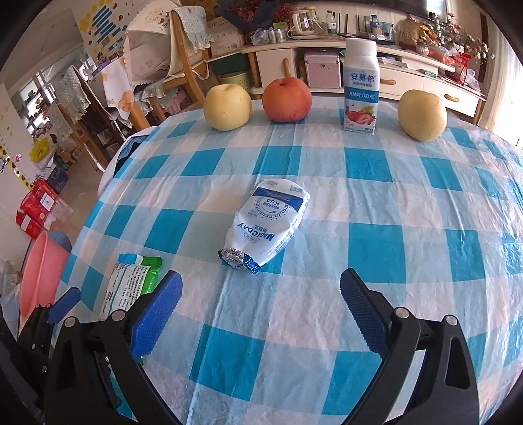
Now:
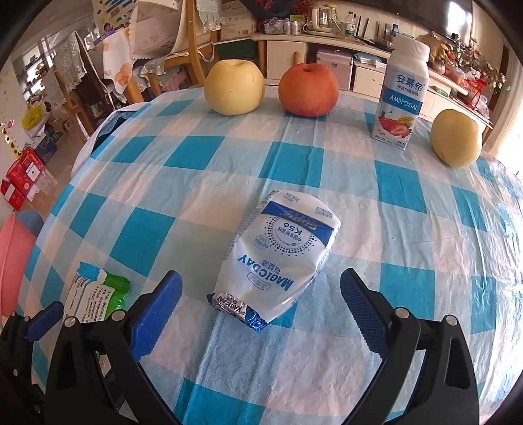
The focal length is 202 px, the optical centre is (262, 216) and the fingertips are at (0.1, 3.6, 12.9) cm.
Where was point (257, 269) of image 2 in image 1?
[251, 231]
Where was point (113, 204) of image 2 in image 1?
[143, 209]
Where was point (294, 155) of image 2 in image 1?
[278, 154]
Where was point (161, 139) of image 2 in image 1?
[175, 156]
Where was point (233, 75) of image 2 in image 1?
[224, 98]
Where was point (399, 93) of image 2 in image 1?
[356, 88]
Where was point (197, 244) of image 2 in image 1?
[210, 225]
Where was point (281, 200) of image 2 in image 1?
[266, 185]
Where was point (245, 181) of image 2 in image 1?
[243, 178]
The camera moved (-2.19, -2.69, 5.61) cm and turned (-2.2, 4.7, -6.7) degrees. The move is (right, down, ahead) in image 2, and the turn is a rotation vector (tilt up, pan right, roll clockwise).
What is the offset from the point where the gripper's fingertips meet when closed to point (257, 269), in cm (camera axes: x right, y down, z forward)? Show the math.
Same point in image 1: (251, 231)
Lens distortion: small
Without the rotation = (251, 231) rotated by (2.2, -4.7, 6.7) degrees = (233, 221)
Shift in y = 221 - 269 = -48 px
Pixels from centre = 221 - 216 = 5 px
Depth = (focal length * move down - pixels from centre * move ahead) / shift = (202 * (-2.69) - 5 * 5.61) / (-48) = (-543.38 - 28.05) / (-48) = -571.43 / (-48) = 11.9 cm
Right of the camera = (x - centre x) * depth / focal length = (257 - 262) * 11.9 / 202 = -0.3 cm
Down from the camera = (y - centre y) * depth / focal length = (269 - 216) * 11.9 / 202 = 3.1 cm
Offset = (right, down, depth) - fingertips = (-0.3, 3.1, 11.9) - (0.1, 3.6, 12.9) = (-0.4, -0.5, -1.0) cm
If I closed now, would that point be between the fingertips? yes
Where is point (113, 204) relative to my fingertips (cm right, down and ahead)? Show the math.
Same point in image 1: (143, 209)
Lens distortion: too large to triangulate
Depth by eye ≈ 17.8 cm
Right of the camera ≈ -16.5 cm
Down from the camera ≈ -1.3 cm
Offset = (right, down, depth) - fingertips = (-16.5, -1.3, 17.8) - (0.1, 3.6, 12.9) = (-16.6, -4.9, 4.9) cm
If I closed now, would that point be between the fingertips? no
